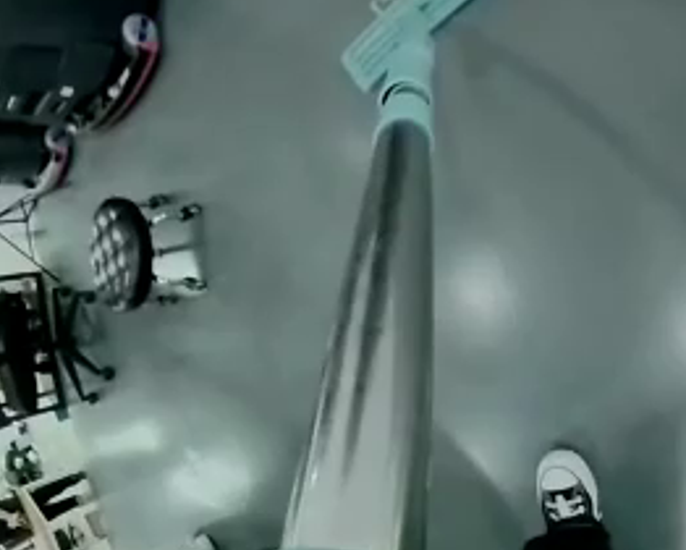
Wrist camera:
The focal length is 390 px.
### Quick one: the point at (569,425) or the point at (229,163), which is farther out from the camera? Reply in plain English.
Farther: the point at (229,163)

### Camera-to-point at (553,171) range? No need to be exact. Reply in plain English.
The depth is 0.65 m.

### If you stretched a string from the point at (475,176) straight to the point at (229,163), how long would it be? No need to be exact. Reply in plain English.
Close to 0.68 m.

